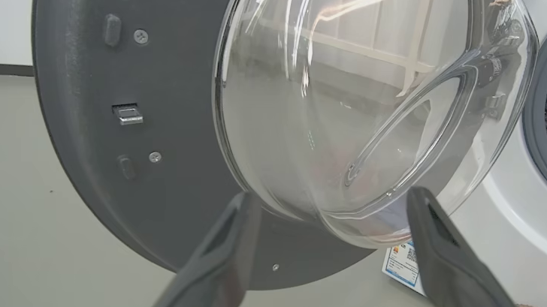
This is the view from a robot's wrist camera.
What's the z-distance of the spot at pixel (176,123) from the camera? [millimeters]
220
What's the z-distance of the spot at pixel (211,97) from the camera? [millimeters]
226
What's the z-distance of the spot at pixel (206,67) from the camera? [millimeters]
216
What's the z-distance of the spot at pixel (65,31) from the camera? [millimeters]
179
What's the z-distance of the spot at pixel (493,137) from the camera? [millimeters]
321
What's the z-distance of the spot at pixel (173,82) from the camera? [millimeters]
210
